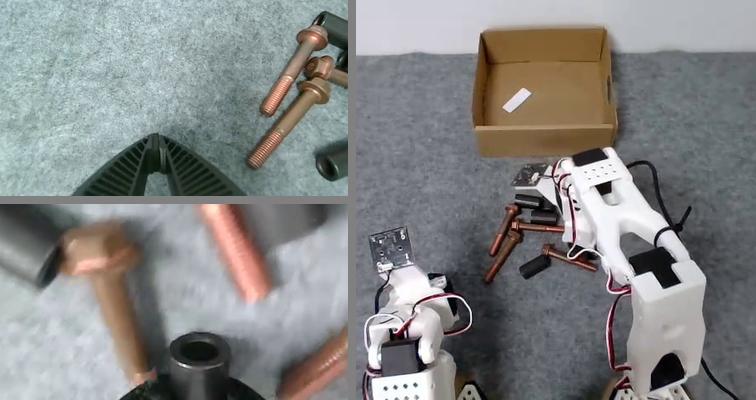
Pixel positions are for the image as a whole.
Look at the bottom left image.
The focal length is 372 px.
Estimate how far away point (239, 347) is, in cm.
11.6
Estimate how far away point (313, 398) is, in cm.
12.3
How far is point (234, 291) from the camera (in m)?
0.105
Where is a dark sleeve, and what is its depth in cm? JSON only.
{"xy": [199, 368], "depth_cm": 10.0}
